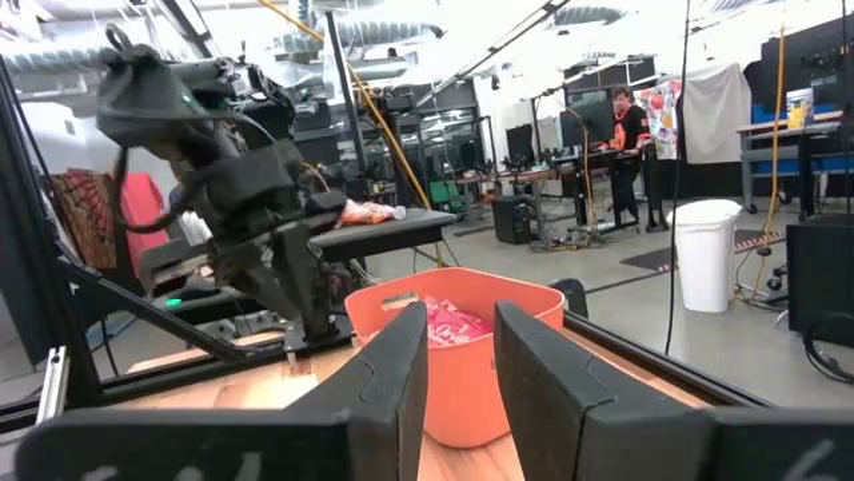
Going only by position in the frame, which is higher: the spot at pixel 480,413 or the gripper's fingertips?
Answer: the gripper's fingertips
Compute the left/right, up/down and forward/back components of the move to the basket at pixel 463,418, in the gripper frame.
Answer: 1.0 inches to the right, 9.9 inches down, 9.2 inches forward
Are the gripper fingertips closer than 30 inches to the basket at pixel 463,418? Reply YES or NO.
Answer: YES
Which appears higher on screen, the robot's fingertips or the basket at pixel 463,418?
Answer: the robot's fingertips
